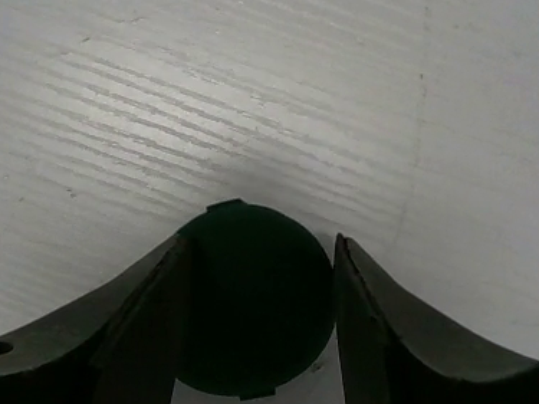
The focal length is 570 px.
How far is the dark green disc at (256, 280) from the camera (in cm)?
15.5
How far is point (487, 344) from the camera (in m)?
0.081
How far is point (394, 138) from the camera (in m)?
0.163
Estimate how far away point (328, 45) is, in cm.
16.1
